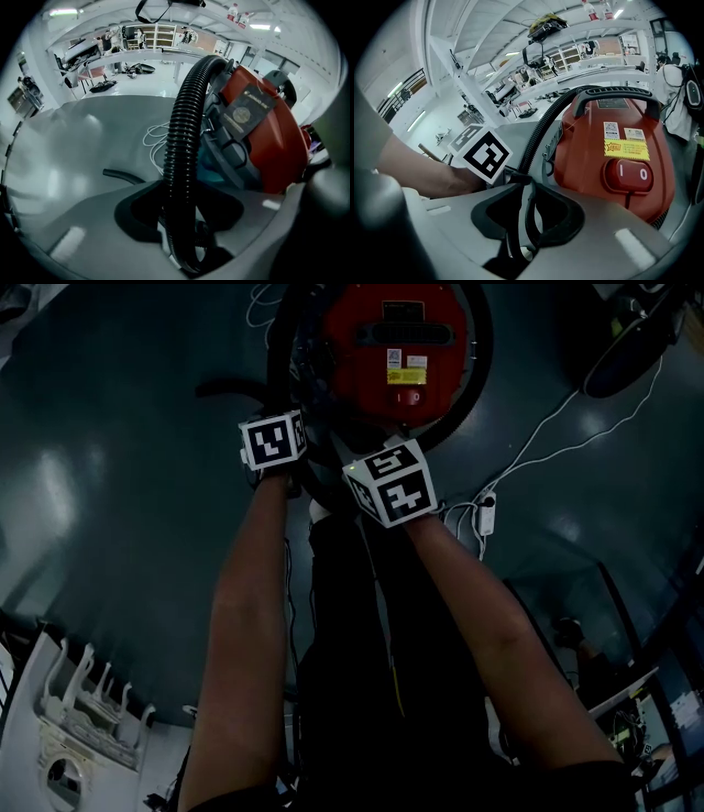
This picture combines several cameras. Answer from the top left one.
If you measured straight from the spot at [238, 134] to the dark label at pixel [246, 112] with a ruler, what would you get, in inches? 1.4
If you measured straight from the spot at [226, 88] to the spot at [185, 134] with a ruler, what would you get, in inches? 5.4
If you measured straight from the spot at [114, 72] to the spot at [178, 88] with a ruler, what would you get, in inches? 76.0
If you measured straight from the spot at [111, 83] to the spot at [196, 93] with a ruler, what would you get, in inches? 53.9
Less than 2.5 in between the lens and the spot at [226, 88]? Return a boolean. False
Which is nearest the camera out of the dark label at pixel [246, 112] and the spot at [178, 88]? dark label at pixel [246, 112]
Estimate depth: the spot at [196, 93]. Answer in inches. 3.7
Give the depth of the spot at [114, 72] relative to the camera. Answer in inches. 56.8
